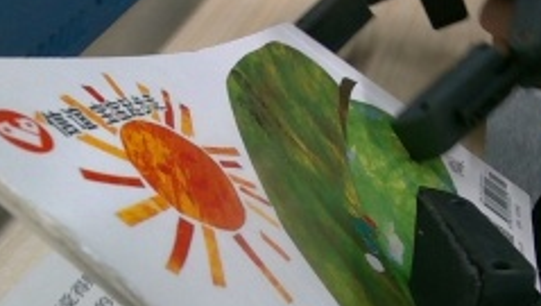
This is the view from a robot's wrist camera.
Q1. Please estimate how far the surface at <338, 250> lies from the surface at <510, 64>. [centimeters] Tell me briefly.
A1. It's about 10.2 centimetres.

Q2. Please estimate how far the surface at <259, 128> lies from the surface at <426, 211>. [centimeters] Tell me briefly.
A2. It's about 4.7 centimetres.

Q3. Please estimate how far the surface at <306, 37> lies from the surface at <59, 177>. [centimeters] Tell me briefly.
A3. It's about 15.4 centimetres.

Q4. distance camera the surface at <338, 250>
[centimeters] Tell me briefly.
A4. Roughly 9.5 centimetres.

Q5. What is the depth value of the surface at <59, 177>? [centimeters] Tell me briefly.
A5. Somewhere near 6.6 centimetres.

